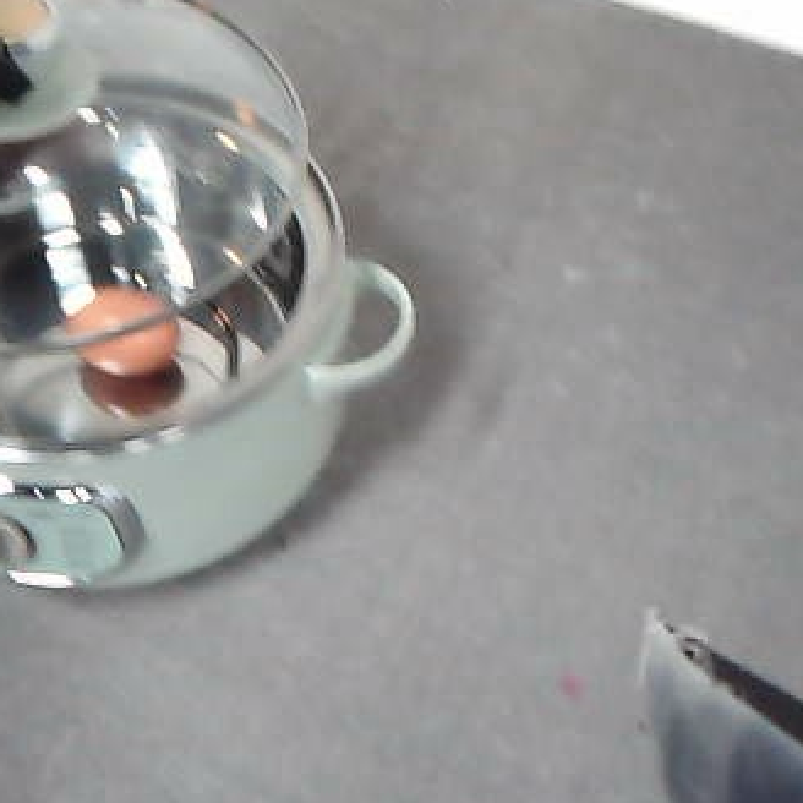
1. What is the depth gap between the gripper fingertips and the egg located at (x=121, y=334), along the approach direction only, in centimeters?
36.1
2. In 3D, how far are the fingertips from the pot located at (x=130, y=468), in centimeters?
31.9
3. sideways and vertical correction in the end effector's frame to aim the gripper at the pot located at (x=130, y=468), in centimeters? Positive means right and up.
[-7.6, -10.0]
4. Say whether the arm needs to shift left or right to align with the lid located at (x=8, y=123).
left
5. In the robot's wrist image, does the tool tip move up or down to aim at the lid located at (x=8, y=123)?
up
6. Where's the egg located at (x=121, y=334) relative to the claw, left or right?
left
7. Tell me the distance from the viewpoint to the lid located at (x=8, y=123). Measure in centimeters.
50.9
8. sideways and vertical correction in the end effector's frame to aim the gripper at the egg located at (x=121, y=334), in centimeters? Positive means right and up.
[-8.8, -6.3]
